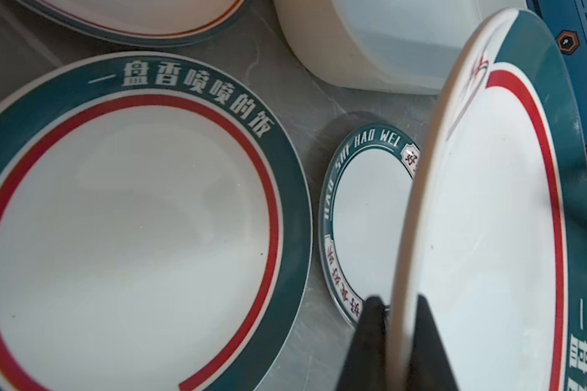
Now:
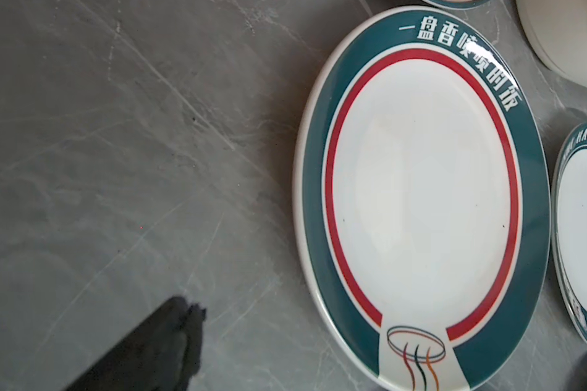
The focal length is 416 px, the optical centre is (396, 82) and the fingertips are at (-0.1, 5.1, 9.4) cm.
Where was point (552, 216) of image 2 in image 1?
[319, 228]
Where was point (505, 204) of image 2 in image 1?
[263, 231]
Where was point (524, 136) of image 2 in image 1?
[280, 158]
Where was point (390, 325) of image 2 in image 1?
out of view
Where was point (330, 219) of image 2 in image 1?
out of view
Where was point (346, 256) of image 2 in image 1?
[17, 355]
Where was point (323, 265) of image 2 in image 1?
out of view
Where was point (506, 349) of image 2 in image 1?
[254, 379]
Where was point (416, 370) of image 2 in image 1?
out of view
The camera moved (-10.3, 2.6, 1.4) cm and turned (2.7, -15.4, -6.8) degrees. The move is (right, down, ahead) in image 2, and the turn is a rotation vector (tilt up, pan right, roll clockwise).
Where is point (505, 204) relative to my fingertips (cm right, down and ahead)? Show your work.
Match in image 1: (263, 231)
Lens distortion: small
Corrected for the turn = (263, 231) rotated by (-2.7, 15.4, 6.8) degrees = (361, 235)
Parallax in x = 361 - 505 = -144 px
Pixels from centre = 361 - 396 = -35 px
Depth = (focal length * move right - pixels from centre * move ahead) / parallax = (416 * (-10.3) - (-35) * 1.4) / (-144) = (-4284.8 - (-49)) / (-144) = -4235.8 / (-144) = 29.4 cm
Right of the camera ~ 7.7 cm
Down from the camera ~ 8.1 cm
From the fingertips = (right, down, depth) - fingertips = (7.7, 8.1, 29.4) - (-0.1, 5.1, 9.4) = (7.8, 3.0, 20.0) cm
Would the fingertips close on that exact spot? no
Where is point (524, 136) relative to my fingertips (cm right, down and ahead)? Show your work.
Match in image 1: (280, 158)
Lens distortion: small
Corrected for the turn = (280, 158) rotated by (-2.7, 15.4, 6.8) degrees = (385, 168)
Parallax in x = 385 - 524 = -139 px
Pixels from centre = 385 - 396 = -11 px
Depth = (focal length * move right - pixels from centre * move ahead) / parallax = (416 * (-10.3) - (-11) * 1.4) / (-139) = (-4284.8 - (-15.4)) / (-139) = -4269.4 / (-139) = 30.7 cm
Right of the camera ~ 9.4 cm
Down from the camera ~ 3.7 cm
From the fingertips = (right, down, depth) - fingertips = (9.4, 3.7, 30.7) - (-0.1, 5.1, 9.4) = (9.5, -1.4, 21.3) cm
Would the fingertips close on that exact spot? no
